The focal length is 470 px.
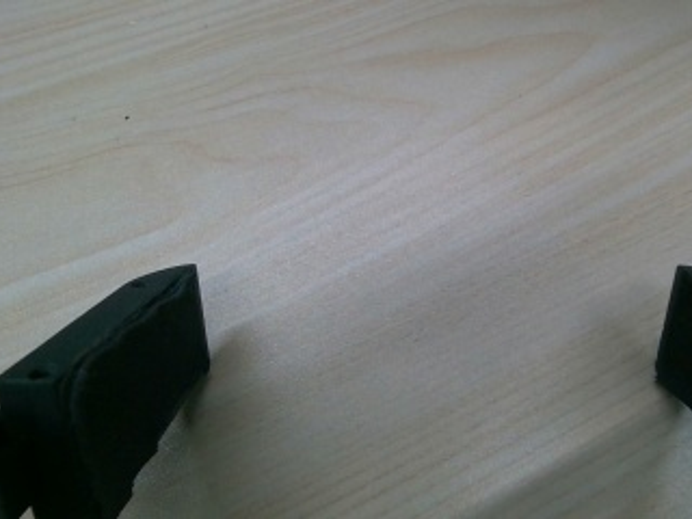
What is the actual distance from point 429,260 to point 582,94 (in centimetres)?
6.8

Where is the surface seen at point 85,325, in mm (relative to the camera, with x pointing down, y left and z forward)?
(9, 36, 69)

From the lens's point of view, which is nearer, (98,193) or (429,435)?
(429,435)

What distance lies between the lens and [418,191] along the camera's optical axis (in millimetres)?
114

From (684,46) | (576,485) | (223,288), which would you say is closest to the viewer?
(576,485)

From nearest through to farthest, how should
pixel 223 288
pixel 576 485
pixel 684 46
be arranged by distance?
pixel 576 485, pixel 223 288, pixel 684 46

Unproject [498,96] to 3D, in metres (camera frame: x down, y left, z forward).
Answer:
(-0.045, -0.042, 0.125)

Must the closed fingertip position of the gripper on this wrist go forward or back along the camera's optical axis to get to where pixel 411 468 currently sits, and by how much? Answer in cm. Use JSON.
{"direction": "back", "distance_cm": 2.5}

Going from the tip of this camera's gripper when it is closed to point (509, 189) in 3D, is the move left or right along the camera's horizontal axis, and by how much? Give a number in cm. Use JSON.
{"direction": "right", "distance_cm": 1.9}

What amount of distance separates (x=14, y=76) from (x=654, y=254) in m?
0.179

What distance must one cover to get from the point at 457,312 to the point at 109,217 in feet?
0.282

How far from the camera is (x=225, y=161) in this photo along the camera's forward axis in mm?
123

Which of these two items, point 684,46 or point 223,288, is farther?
point 684,46

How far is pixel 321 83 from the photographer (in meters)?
0.133

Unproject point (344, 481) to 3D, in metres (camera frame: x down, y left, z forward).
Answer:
(0.041, 0.000, 0.087)

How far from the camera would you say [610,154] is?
11.4 cm

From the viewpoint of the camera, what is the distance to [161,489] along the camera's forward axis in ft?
0.293

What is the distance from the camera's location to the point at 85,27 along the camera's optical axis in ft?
0.496

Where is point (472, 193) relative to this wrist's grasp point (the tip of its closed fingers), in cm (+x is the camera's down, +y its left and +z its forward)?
(-2.3, -1.0, 0.1)

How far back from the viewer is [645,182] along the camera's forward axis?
0.109 m

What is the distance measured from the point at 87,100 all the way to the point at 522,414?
13.8 cm

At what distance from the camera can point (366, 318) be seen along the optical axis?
10.0cm

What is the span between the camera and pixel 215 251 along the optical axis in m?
0.111

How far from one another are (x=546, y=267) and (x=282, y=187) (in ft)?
0.215

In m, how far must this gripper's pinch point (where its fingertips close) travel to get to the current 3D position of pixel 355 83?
0.062

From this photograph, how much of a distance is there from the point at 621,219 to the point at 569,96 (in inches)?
1.58
